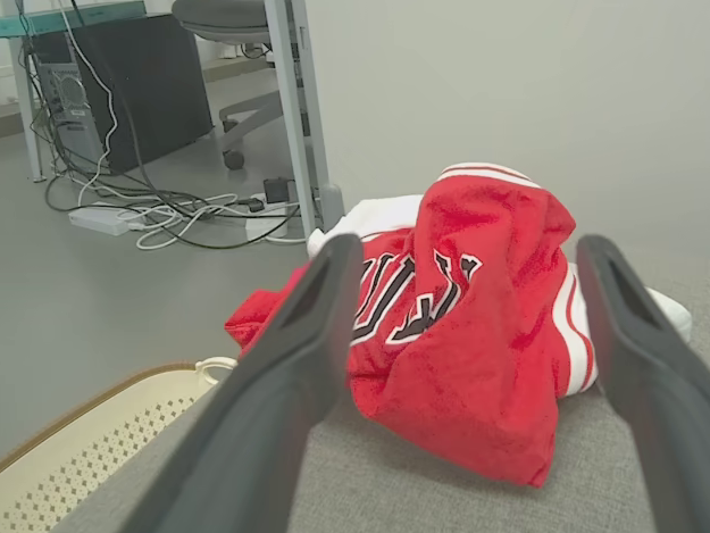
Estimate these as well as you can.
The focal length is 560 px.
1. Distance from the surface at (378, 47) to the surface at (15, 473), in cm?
I'd say 68.3 centimeters.
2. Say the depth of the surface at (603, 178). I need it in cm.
69.8 centimeters from the camera.
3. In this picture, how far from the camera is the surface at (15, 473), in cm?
Its depth is about 71.1 centimeters.
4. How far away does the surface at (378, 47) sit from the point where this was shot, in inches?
32.0 inches from the camera.
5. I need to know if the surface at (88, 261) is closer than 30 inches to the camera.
No
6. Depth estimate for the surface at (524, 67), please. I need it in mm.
Looks like 694 millimeters.
